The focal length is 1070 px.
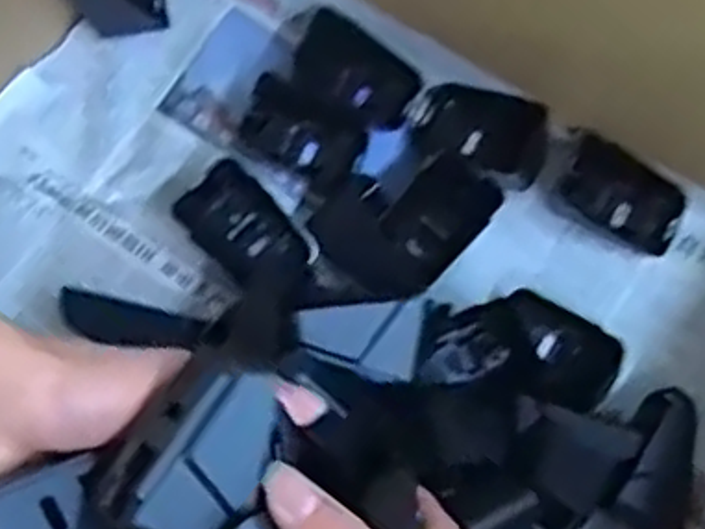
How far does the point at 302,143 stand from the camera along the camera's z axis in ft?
1.90

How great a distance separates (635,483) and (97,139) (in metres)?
0.34

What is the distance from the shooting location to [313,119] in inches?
22.87

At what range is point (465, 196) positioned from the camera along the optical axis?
1.803 ft

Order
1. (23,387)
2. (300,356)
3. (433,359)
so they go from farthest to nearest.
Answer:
1. (433,359)
2. (300,356)
3. (23,387)

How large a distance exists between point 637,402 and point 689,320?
0.05 metres

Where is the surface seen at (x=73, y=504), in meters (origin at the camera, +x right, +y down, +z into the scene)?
(-0.092, 0.079, 0.359)

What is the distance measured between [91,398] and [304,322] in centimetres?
12.2

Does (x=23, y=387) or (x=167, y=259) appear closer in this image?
(x=23, y=387)

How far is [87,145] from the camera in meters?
0.59

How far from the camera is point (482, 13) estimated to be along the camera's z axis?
513mm

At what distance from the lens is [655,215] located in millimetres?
559

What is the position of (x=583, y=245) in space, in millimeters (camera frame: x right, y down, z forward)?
(123, -10, 563)

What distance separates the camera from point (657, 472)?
49.0 cm

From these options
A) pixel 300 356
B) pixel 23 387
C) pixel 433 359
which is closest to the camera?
pixel 23 387

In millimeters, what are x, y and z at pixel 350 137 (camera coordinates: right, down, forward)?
(-1, -69, 587)

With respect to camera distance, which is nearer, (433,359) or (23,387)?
(23,387)

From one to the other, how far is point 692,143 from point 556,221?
92 mm

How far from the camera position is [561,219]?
569 mm

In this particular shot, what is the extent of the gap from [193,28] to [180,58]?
0.02 m

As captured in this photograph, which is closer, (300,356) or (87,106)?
(300,356)

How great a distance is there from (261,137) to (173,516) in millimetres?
265

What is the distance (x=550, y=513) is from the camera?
476 millimetres
